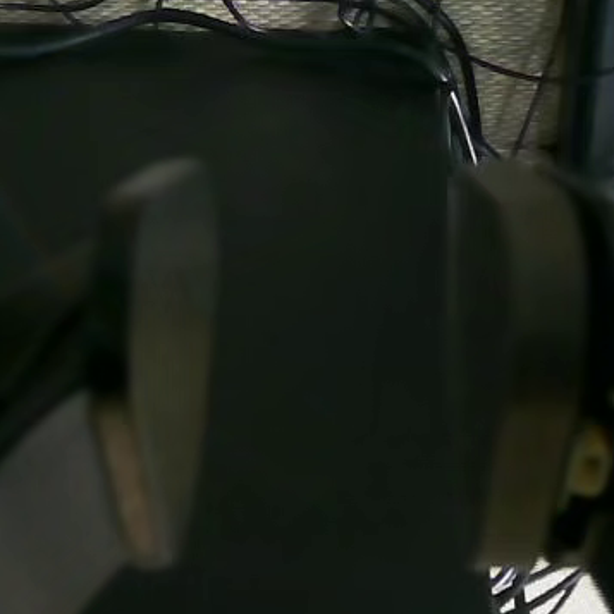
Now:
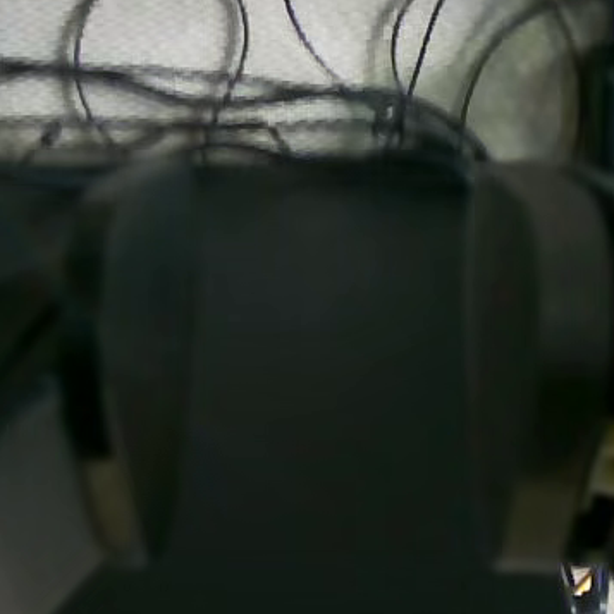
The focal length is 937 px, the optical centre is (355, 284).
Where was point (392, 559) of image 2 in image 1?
[319, 573]
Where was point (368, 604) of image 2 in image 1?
out of view
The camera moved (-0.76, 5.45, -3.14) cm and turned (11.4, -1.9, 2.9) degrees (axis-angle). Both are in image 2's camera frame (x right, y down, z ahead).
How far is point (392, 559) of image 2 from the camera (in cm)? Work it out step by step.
Same point in image 1: (319, 573)
Lens distortion: small
With the camera's turn undone = (319, 573) rotated by (-11.4, 1.9, -2.9) degrees = (369, 794)
Parallax in y = 794 − 559 = 235 px
Pixels from centre = 794 − 284 = 510 px
Depth = (focal length × move down − pixels from centre × move ahead) / parallax = (937 × 5.45 − 510 × (-3.14)) / 235 = (5106.65 − (-1601.4)) / 235 = 6708.05 / 235 = 28.5 cm
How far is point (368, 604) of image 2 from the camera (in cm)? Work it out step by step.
Same point in image 1: out of view, so can't triangulate
Depth ≈ 27.1 cm
